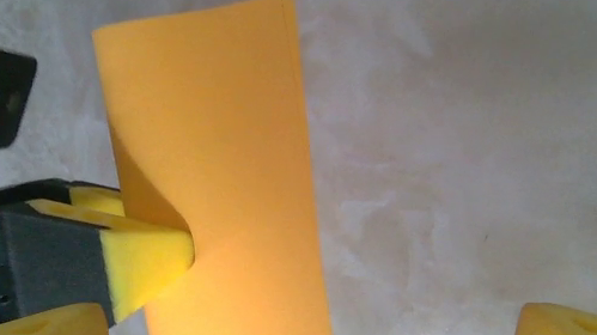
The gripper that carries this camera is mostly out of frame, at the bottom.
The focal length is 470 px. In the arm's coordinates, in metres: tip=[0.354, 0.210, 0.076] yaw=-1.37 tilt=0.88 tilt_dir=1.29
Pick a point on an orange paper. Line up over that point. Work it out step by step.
Orange paper: at (205, 99)
Going straight down, the gripper lands at: (471, 258)
Offset right in the image: about -0.103 m
Offset up in the image: about 0.047 m
Image right, in the arm's axes = (cos(yaw), sin(yaw)) = (cos(-1.37), sin(-1.37)) = (0.199, -0.980)
Image up, in the arm's axes = (-sin(yaw), cos(yaw)) = (0.980, 0.199)
Move = offset right * image right + offset up * image up = -0.103 * (0.199, -0.980) + 0.047 * (0.980, 0.199) = (0.026, 0.110) m
Target = tip + move = (0.354, 0.210) + (0.026, 0.110) = (0.380, 0.320) m
Distance to move = sqrt(0.026^2 + 0.110^2) = 0.113 m
Lined up already (within 0.02 m)? 0.113 >= 0.02, so no
